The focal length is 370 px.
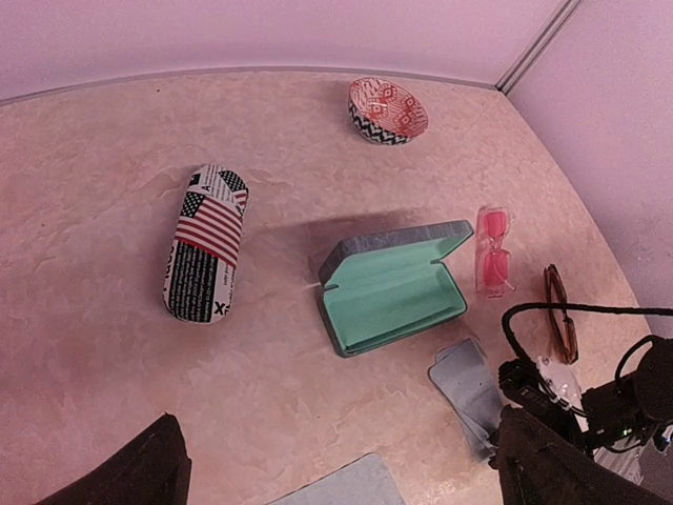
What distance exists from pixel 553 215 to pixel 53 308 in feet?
2.432

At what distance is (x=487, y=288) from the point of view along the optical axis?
1.418 feet

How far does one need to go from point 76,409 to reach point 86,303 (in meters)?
0.094

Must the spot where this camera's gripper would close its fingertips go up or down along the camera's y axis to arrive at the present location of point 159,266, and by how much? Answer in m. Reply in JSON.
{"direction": "up", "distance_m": 0.038}

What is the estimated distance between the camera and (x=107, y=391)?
0.250 m

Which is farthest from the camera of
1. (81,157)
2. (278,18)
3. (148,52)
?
(278,18)

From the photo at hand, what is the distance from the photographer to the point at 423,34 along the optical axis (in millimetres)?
595

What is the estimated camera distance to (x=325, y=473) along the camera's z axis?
11.00 inches

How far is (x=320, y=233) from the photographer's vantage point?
1.308 ft

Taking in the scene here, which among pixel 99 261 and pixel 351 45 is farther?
pixel 351 45

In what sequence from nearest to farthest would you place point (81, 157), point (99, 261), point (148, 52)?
point (99, 261) → point (81, 157) → point (148, 52)

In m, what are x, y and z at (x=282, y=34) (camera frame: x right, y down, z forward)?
(-0.084, -0.331, 0.493)

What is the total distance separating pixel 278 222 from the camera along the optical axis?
38.7 centimetres

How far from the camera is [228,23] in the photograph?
0.436m

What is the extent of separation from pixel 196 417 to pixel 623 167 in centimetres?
88.1

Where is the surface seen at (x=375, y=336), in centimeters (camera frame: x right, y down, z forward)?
(3.7, 8.1, 35.7)

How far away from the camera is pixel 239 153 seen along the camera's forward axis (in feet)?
1.359

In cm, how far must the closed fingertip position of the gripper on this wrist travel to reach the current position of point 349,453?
23.7

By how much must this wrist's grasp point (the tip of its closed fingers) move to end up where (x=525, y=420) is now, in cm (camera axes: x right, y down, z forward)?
(4.8, -0.7, -1.2)

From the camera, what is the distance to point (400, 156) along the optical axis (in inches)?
20.17

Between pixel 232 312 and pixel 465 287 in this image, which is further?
pixel 465 287

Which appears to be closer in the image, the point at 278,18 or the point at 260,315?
the point at 260,315

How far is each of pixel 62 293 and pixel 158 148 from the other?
19.3 centimetres

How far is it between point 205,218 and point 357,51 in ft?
1.466

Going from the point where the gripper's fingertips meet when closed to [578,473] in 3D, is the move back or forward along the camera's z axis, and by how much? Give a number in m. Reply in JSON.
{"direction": "back", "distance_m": 0.038}

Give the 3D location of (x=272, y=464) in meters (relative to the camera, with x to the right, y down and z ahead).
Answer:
(-0.053, 0.174, 0.270)

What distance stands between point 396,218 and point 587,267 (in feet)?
1.311
